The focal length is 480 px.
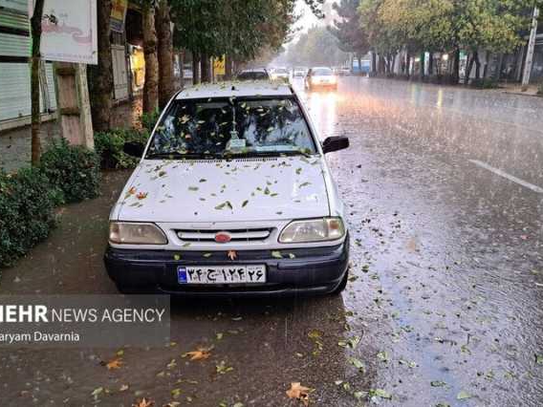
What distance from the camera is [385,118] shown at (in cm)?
1657

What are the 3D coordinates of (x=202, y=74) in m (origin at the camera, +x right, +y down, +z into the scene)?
(-3.00, -5.61, 20.74)

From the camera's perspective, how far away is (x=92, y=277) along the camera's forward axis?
14.5ft

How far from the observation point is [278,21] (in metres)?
24.8

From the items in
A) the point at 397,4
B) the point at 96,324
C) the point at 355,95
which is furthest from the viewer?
the point at 397,4

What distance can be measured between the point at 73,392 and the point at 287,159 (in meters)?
2.41

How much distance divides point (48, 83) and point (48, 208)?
468 inches

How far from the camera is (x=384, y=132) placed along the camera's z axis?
13.3 meters

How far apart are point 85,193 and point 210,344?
4256 mm

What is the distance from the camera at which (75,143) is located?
7068mm

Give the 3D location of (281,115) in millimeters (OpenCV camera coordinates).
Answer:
(98, -868, 4718)

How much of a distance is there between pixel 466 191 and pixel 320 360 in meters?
4.94

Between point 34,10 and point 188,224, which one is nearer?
point 188,224

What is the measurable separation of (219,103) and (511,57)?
4566cm

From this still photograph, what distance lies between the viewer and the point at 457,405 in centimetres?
275

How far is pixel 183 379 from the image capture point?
9.80 feet

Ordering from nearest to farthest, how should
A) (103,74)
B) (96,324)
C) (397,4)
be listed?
(96,324), (103,74), (397,4)

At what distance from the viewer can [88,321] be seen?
12.2 ft

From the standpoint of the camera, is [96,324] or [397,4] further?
[397,4]

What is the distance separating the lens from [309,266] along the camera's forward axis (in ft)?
11.0

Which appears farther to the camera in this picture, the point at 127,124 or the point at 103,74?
the point at 127,124

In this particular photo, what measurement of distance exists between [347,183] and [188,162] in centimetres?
412

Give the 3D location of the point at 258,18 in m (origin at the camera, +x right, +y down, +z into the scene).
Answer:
(-0.45, -6.47, 16.78)
